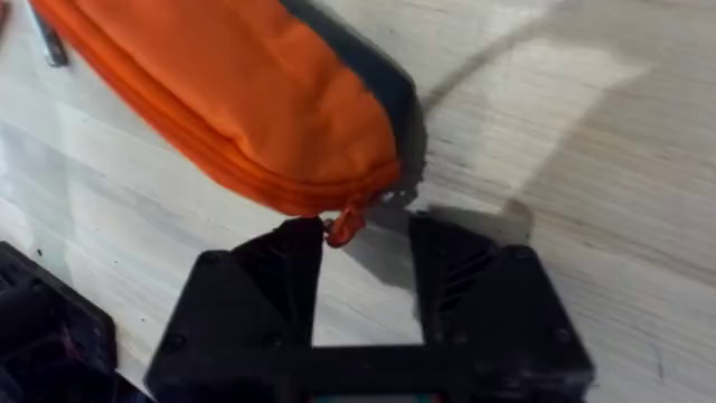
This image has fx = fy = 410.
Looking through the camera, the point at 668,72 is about 14.7 cm away.
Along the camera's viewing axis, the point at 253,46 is 15.8 cm out.
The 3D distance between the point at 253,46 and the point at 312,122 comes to 3.8 cm.
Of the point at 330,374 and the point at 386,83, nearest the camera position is the point at 330,374.
